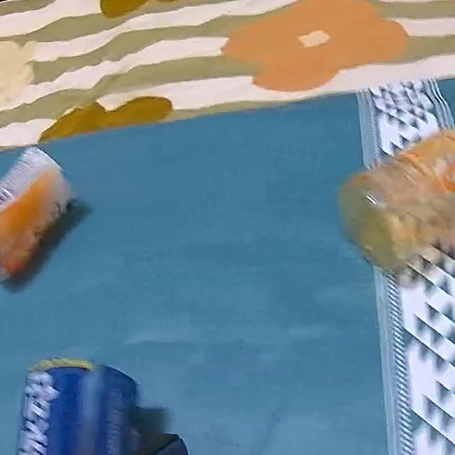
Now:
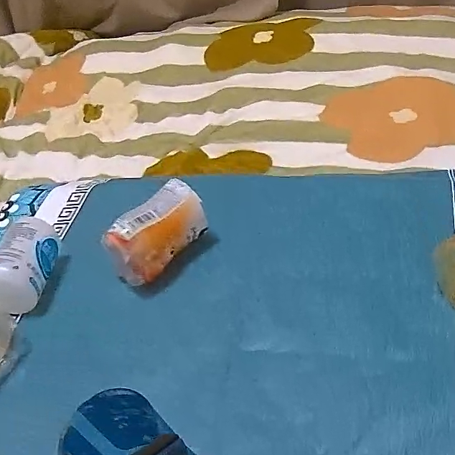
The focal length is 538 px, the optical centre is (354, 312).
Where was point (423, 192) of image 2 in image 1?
[326, 121]
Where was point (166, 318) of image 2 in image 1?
[36, 313]
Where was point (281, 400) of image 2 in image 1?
[166, 404]
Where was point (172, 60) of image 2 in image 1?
[68, 13]
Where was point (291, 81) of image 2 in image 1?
[191, 16]
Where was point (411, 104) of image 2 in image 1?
[322, 25]
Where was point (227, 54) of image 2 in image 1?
out of view
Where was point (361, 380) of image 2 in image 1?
[258, 368]
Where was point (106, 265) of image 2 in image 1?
out of view
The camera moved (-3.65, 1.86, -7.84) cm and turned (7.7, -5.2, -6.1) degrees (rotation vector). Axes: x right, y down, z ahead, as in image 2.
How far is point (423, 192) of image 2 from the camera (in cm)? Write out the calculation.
Match in image 1: (326, 121)
Lens distortion: too large to triangulate
Depth ≈ 49.3 cm
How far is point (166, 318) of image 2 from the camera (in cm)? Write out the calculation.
Match in image 1: (36, 313)
Lens distortion: too large to triangulate
Depth ≈ 41.5 cm
